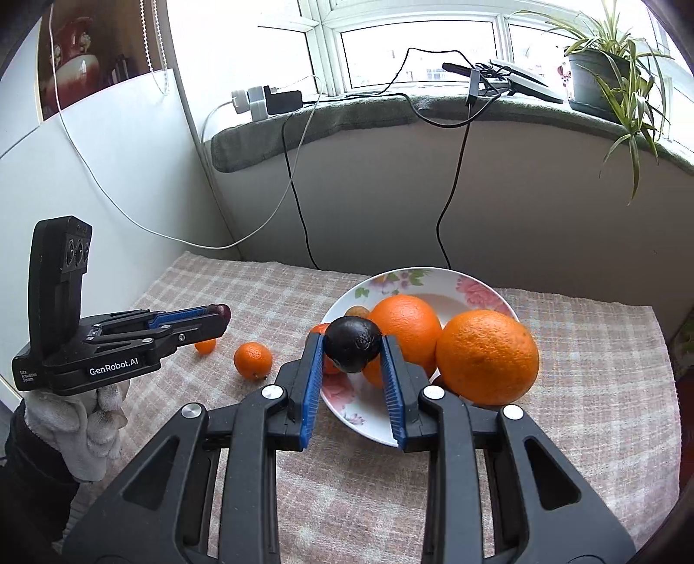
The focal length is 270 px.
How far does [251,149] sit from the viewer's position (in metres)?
0.424

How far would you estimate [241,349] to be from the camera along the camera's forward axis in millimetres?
228

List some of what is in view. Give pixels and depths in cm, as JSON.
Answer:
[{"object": "dark plum", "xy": [354, 343], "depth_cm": 11.3}]

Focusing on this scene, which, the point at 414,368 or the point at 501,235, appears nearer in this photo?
the point at 414,368

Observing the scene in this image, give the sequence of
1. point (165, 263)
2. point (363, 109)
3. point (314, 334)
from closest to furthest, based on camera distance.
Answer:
1. point (314, 334)
2. point (363, 109)
3. point (165, 263)

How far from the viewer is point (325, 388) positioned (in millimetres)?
188

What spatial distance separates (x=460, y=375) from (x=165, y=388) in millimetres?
305

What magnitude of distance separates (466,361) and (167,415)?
29.0 cm

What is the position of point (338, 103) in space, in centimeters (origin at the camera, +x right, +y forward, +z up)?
(-1.5, 33.8, 25.3)

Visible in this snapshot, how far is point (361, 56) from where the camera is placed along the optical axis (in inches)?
33.81

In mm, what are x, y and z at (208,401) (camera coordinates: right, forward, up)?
(-143, 223, -129)

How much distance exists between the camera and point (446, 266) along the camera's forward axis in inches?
16.66

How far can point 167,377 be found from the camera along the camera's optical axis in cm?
25.1

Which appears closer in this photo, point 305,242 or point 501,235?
point 501,235

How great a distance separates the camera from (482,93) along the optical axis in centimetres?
27.8

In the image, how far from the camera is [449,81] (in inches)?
32.04

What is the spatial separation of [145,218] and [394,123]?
1.533ft

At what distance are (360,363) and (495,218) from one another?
1.085ft
